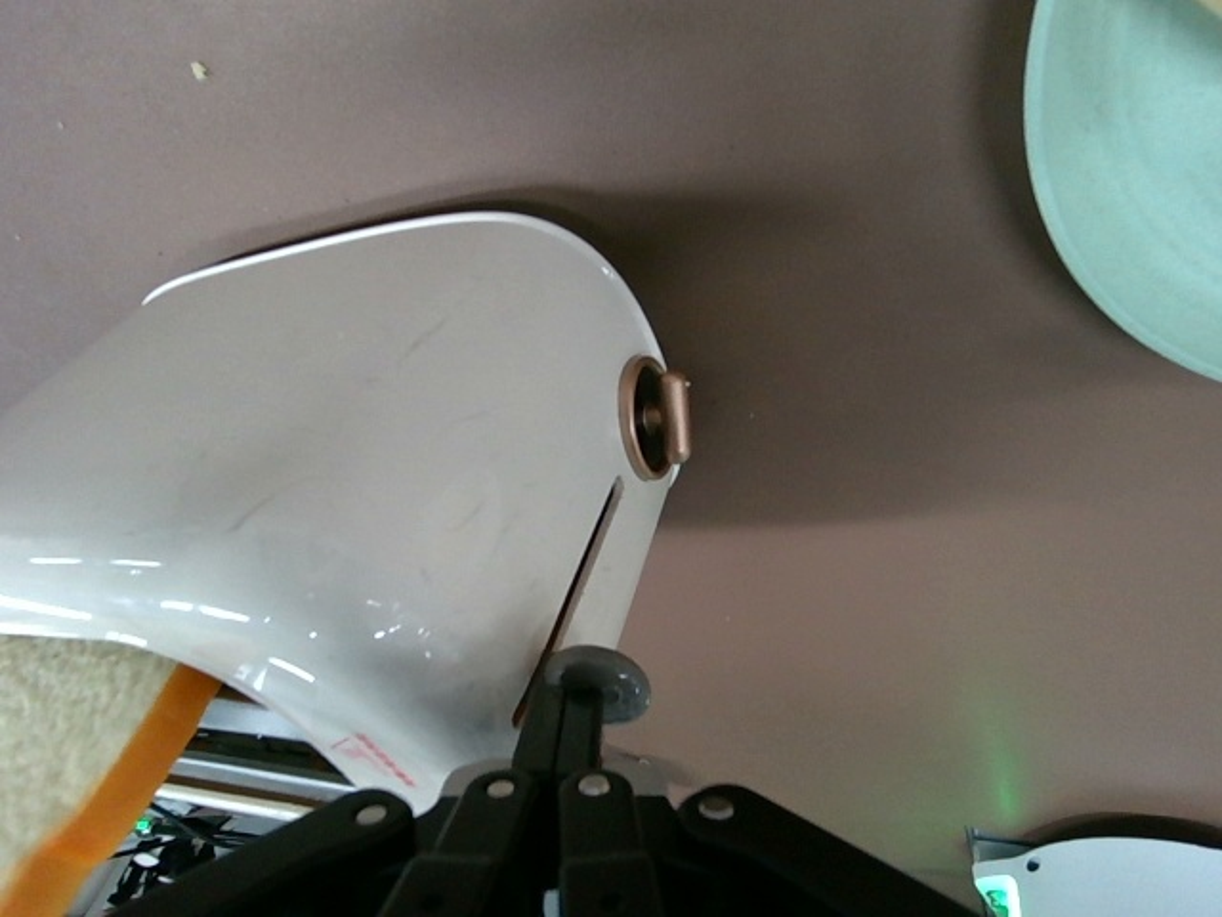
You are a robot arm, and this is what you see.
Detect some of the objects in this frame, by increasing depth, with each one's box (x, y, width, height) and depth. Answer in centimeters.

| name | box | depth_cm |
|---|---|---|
| white device | [0, 214, 687, 596] | 15.2 |
| light green plate | [1025, 0, 197, 380] | 17.6 |
| bread slice | [0, 636, 220, 281] | 17.6 |

